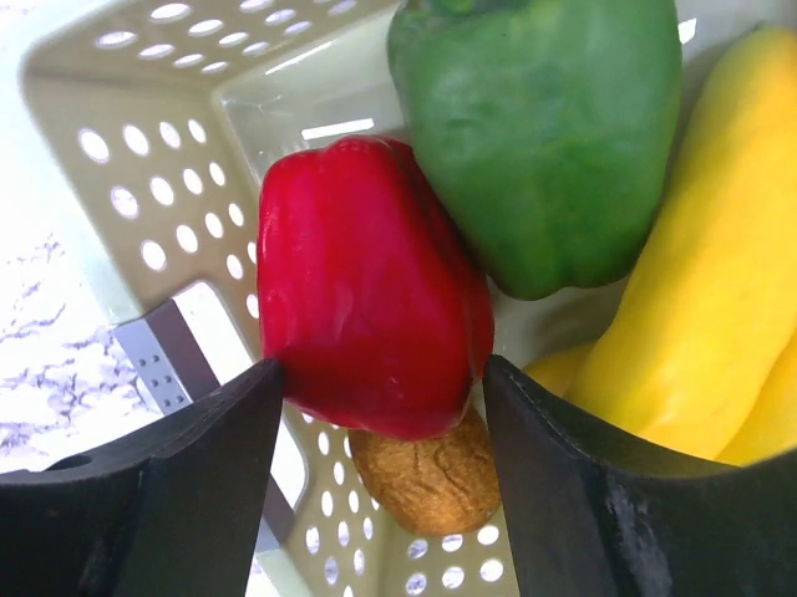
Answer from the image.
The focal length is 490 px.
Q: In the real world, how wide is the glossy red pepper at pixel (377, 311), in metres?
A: That'd be about 0.066m.
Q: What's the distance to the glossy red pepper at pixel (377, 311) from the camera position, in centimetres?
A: I'd say 12.1cm.
